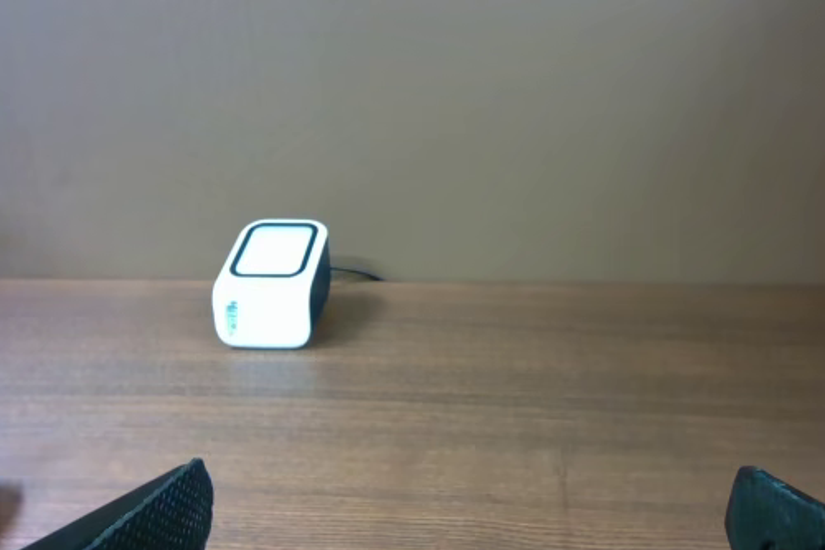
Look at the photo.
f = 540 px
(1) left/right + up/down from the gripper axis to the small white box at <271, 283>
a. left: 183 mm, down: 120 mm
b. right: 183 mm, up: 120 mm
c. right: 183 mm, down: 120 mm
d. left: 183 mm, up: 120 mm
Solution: a.
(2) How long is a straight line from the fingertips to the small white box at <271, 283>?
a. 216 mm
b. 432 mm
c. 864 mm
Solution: b.
